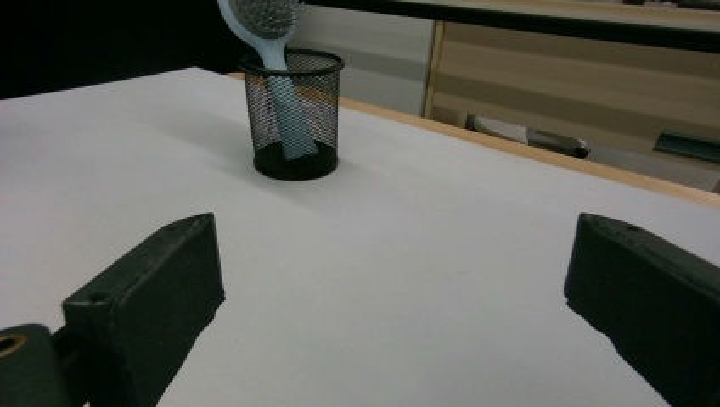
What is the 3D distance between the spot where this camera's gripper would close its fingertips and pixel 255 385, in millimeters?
111

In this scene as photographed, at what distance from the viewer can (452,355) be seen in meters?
0.19

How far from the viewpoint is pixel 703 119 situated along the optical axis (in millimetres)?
1094

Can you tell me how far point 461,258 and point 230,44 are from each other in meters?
1.29

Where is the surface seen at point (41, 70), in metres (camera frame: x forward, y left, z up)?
(0.841, 0.728, 0.305)

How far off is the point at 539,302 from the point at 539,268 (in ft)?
0.11

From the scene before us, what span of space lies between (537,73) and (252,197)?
129.6cm

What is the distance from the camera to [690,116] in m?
1.11

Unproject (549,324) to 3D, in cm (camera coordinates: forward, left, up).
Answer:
(20.9, -10.8, -6.9)

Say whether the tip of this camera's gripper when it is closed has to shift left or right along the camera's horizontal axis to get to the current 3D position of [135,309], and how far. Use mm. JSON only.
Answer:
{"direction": "left", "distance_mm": 45}

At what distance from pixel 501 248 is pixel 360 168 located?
15.5 centimetres

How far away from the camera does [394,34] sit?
1479 mm

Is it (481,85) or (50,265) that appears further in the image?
(481,85)

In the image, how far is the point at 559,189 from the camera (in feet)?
1.14

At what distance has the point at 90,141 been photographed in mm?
379

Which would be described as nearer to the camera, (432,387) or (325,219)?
(432,387)

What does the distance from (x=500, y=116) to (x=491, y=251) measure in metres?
1.31

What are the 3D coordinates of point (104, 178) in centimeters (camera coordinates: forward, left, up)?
(31.8, 22.1, 2.1)

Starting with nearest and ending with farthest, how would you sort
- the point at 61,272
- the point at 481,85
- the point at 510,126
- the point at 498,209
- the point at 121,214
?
1. the point at 61,272
2. the point at 121,214
3. the point at 498,209
4. the point at 481,85
5. the point at 510,126

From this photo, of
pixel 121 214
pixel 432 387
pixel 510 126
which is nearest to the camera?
pixel 432 387

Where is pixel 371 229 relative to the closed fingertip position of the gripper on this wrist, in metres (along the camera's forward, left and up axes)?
(0.165, 0.000, -0.014)

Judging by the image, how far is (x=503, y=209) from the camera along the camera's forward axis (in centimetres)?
31.1

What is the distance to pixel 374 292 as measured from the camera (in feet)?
0.73

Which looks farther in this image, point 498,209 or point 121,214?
point 498,209

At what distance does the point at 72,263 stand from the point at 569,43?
4.619 feet

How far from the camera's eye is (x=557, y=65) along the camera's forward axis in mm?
1241

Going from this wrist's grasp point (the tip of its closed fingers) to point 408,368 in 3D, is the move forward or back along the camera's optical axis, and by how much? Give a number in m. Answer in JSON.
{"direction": "forward", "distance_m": 0.068}
